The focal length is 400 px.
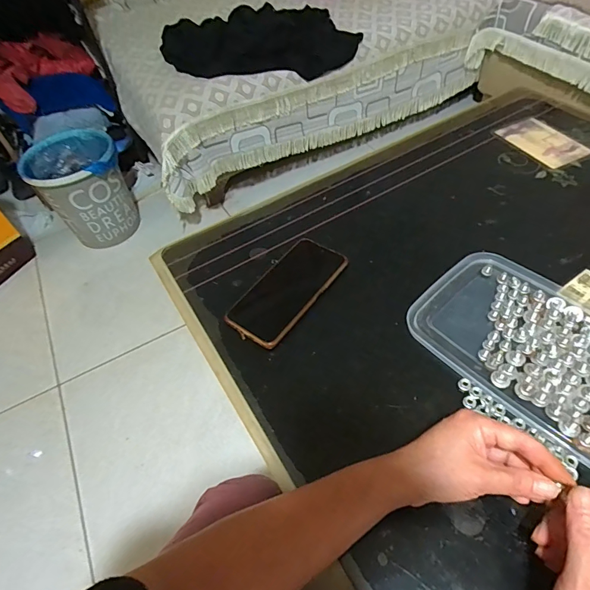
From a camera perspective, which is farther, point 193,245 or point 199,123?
point 199,123

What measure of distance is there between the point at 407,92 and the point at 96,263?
105.1 cm

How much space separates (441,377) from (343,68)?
3.225 feet

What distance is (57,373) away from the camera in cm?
87.1

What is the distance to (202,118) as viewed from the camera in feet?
3.168

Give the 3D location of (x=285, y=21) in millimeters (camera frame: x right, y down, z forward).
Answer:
(-28, -771, 1121)

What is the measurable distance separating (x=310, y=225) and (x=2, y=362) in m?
0.846

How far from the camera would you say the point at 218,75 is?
1009 millimetres

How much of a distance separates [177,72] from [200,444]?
2.975 ft

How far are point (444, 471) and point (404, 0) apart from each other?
1.385m

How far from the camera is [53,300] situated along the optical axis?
3.153 ft

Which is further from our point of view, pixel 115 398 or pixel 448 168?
pixel 115 398

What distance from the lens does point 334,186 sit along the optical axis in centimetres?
61.8

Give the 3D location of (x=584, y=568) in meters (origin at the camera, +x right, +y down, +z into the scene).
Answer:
(0.178, 0.168, 0.245)

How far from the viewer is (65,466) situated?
78.5 centimetres

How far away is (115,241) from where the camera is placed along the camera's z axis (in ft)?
3.558

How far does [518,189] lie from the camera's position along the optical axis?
0.575 m

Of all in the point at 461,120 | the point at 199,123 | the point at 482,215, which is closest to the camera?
the point at 482,215

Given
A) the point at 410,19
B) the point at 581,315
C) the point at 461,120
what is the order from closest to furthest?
the point at 581,315
the point at 461,120
the point at 410,19

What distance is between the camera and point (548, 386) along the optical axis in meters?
0.383

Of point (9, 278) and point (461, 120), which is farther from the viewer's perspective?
point (9, 278)

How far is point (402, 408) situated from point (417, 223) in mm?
267

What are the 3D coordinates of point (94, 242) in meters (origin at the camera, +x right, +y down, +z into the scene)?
(-0.534, -0.140, 1.058)
